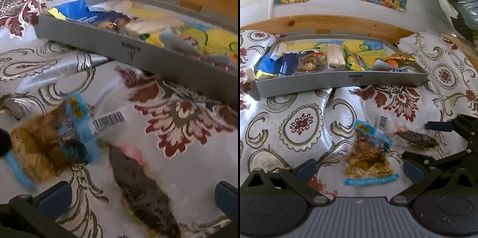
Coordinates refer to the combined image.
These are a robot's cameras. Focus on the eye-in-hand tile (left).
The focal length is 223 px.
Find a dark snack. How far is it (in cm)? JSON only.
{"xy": [145, 198], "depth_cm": 14.7}
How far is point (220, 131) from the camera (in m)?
0.178
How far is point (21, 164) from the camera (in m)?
0.161
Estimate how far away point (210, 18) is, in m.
0.396
